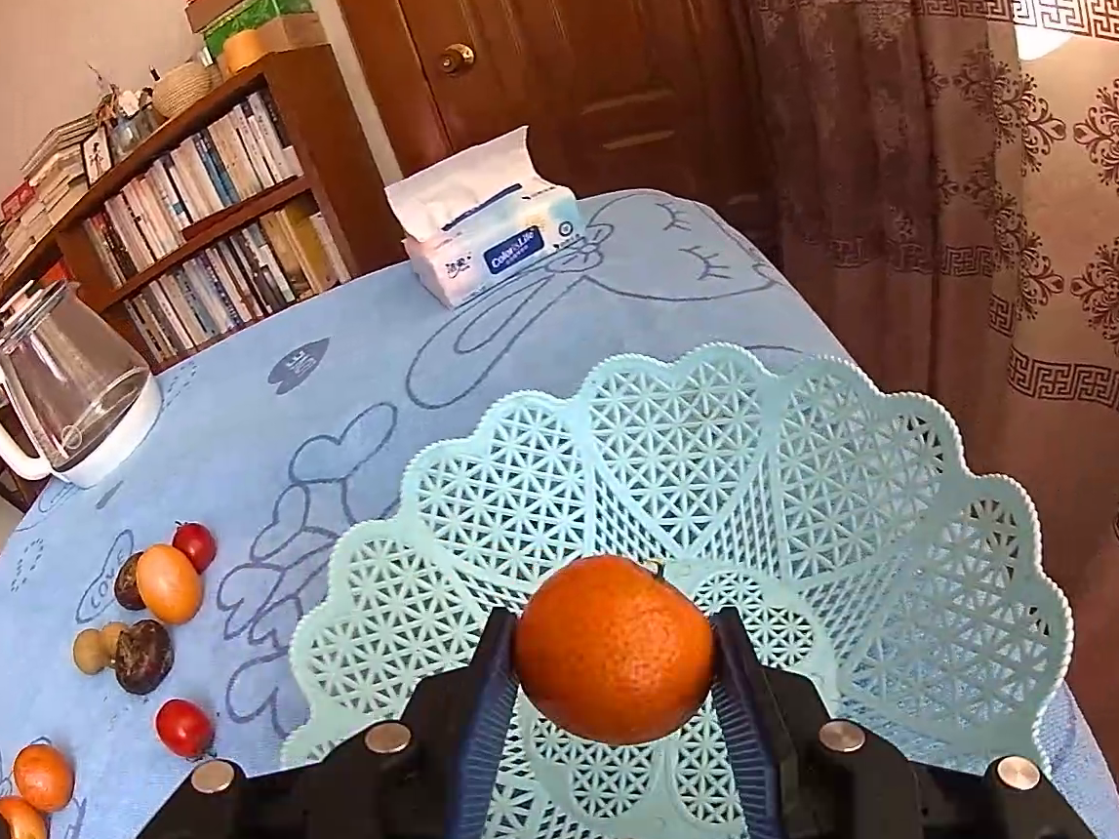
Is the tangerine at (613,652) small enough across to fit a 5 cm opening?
yes
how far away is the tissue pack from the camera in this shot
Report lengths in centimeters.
42.7
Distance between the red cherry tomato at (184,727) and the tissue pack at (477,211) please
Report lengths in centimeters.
39.9
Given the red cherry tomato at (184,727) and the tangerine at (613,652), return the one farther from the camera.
red cherry tomato
